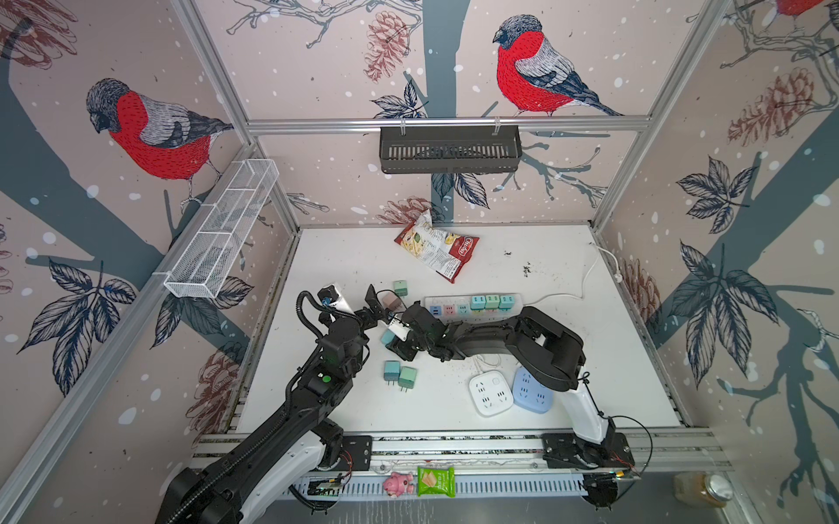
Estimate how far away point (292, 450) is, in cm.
58.9
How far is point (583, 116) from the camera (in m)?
0.95
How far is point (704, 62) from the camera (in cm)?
78.5
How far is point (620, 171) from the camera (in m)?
1.08
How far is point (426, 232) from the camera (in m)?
1.11
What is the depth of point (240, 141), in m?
0.96
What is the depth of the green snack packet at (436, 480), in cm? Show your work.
Edge pixels: (415, 479), (456, 482)
True span ≈ 9.1 cm
Span in pixels = √((456 − 415)² + (482 − 479)²) = 41 px
Focal length ≈ 320 px
Depth = focal length × true span ÷ span in pixels = 320 × 9.1 ÷ 41 = 71.0 cm
